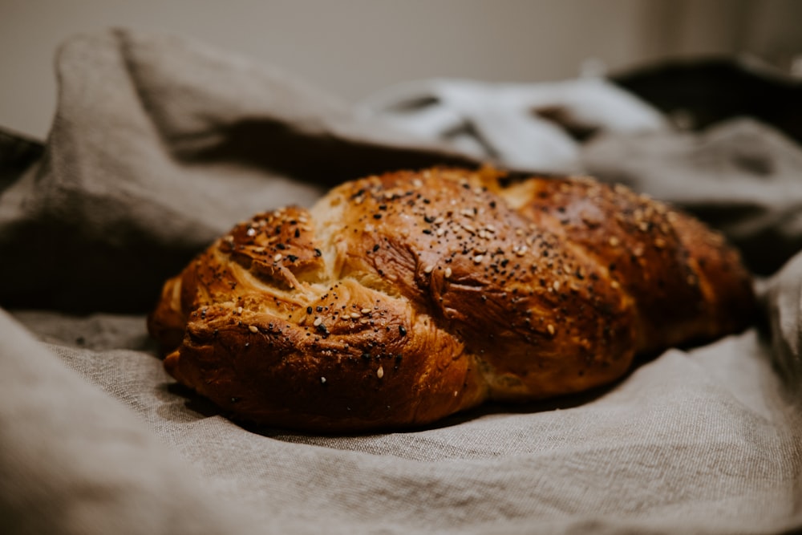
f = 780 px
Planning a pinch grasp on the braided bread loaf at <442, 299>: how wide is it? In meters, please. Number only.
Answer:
0.105
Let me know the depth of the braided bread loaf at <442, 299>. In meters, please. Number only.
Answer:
0.335
